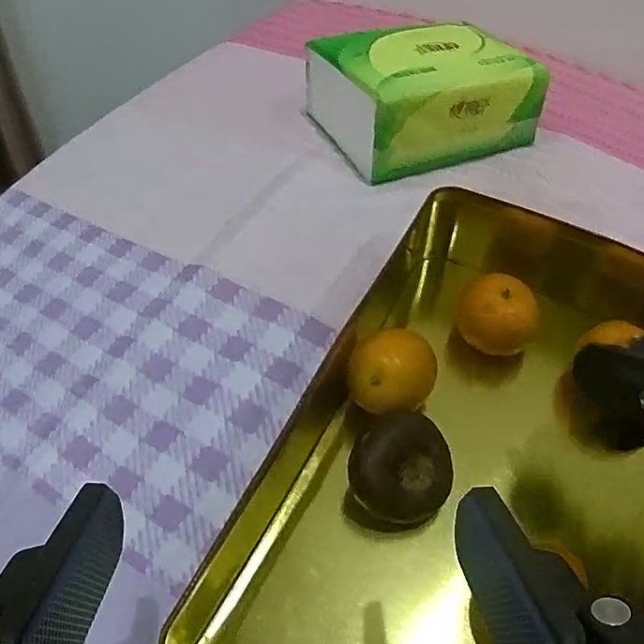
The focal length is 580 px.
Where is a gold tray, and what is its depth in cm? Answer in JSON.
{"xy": [318, 630], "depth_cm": 18.7}
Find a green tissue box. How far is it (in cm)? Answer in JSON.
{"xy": [411, 101], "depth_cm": 29.7}
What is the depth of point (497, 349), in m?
0.24
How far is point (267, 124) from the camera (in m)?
0.38
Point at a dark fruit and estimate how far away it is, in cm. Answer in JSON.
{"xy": [401, 456], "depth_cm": 19.7}
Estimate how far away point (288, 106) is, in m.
0.40
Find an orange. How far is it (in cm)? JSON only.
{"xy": [390, 371], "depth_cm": 21.3}
